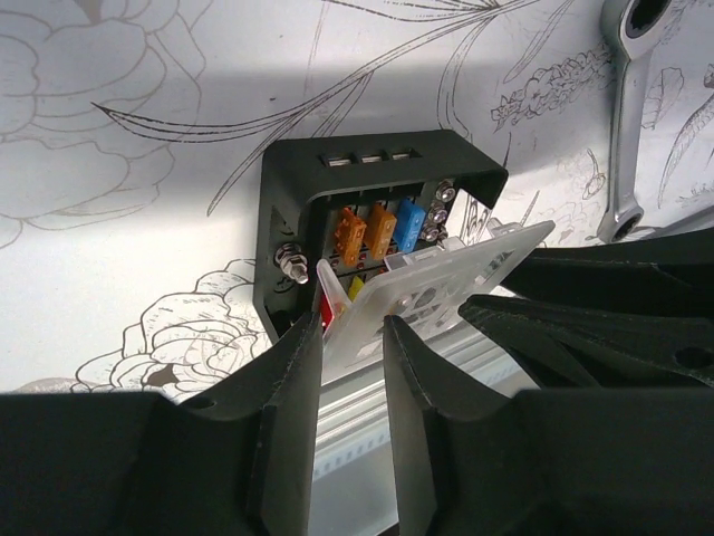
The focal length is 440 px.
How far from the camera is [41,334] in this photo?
5.93 inches

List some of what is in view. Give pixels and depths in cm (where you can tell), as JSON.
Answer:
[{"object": "silver wrench", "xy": [630, 123], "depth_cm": 24.4}, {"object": "flowery table", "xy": [134, 257], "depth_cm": 14.9}, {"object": "fuse box", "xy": [457, 156], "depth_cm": 16.2}, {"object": "clear lid", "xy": [457, 274]}]

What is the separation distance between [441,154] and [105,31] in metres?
0.109

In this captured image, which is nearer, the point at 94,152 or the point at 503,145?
the point at 94,152

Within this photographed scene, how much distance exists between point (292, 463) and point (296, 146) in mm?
99

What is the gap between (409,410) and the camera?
0.244 ft

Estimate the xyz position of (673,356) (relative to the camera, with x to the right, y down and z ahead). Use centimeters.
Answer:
(10.1, 2.8, 13.8)

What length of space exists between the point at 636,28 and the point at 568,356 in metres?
0.142

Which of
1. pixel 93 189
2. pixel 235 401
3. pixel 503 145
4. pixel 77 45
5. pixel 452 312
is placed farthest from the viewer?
pixel 503 145

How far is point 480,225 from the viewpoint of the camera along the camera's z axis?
0.816 feet

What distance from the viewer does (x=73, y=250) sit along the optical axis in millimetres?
136

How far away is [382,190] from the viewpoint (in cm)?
15.0

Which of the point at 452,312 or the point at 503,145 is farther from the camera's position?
the point at 503,145

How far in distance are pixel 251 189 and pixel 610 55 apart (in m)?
0.180

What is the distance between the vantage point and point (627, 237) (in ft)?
1.287

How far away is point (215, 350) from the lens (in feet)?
0.671

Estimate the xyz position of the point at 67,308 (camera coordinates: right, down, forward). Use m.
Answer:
(-0.100, 0.013, 0.149)

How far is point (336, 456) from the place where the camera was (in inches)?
14.89
